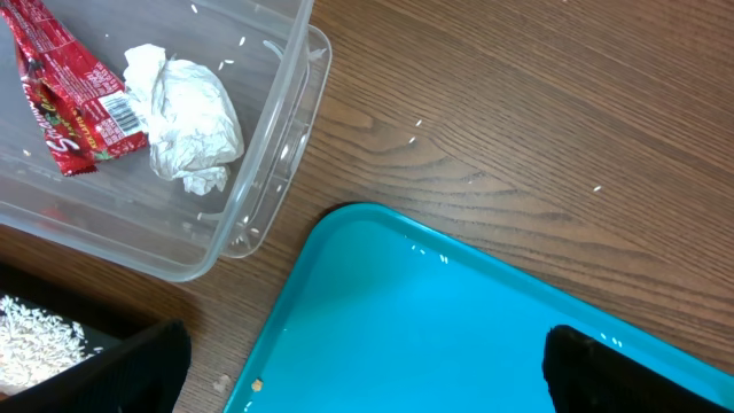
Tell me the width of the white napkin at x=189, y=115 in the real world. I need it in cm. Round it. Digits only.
6
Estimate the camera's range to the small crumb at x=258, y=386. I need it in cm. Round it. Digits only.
30
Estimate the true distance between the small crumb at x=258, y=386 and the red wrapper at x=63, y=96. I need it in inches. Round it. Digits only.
10
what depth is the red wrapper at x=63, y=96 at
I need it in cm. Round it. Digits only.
23
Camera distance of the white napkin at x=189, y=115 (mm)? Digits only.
252
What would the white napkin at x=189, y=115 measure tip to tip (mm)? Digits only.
103
